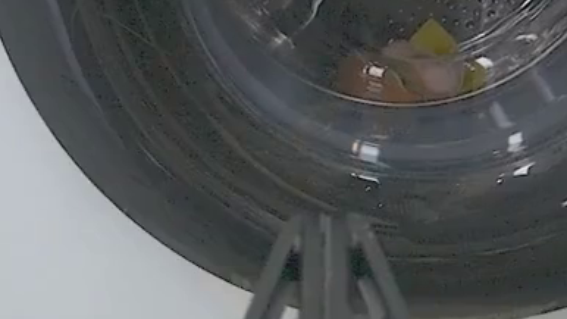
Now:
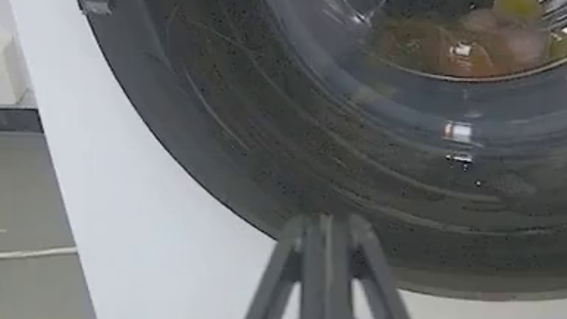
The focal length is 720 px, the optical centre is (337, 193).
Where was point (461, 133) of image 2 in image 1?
[369, 153]
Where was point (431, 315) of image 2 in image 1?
out of view
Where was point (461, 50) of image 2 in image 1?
[375, 72]
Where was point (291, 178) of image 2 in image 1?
[193, 186]
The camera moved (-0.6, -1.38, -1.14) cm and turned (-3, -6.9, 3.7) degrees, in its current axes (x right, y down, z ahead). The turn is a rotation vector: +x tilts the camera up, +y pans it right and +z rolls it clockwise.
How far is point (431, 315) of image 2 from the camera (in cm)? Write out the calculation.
Match in image 1: out of view, so can't triangulate
Estimated depth: about 56.9 cm
